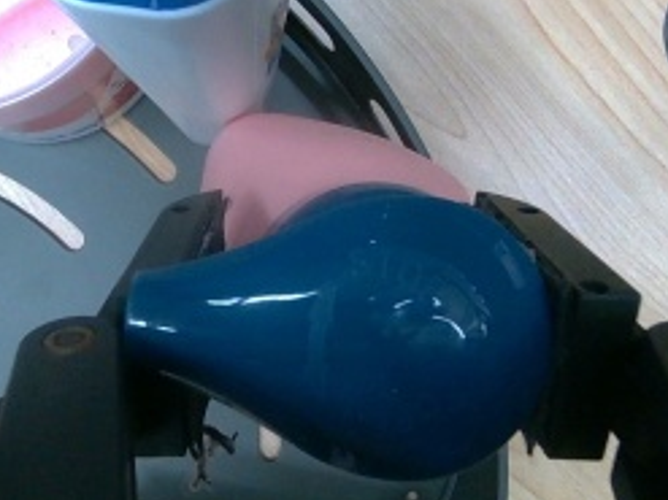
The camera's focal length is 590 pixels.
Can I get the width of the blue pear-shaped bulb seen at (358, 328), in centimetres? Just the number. 3.6
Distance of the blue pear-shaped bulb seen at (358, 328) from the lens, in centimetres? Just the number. 7.3
